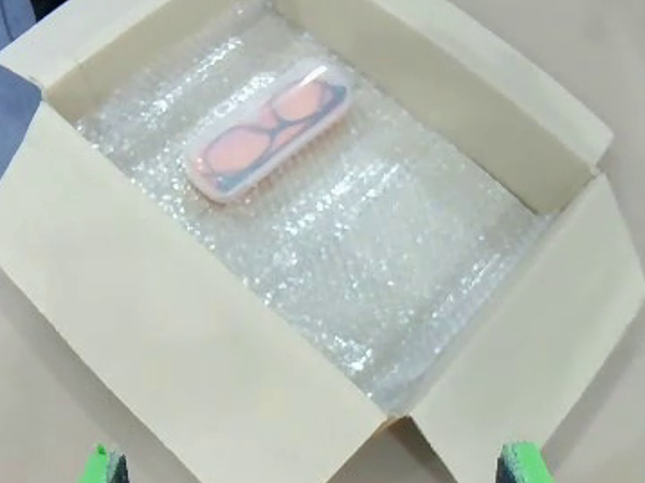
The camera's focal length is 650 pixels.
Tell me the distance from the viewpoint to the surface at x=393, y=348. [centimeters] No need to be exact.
50
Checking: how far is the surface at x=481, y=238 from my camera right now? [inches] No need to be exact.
21
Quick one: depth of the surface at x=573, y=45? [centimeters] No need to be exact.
66
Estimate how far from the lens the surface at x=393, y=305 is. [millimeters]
511
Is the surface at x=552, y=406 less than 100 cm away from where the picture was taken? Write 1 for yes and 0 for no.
1
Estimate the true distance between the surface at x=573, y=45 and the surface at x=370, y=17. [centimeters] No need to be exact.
26
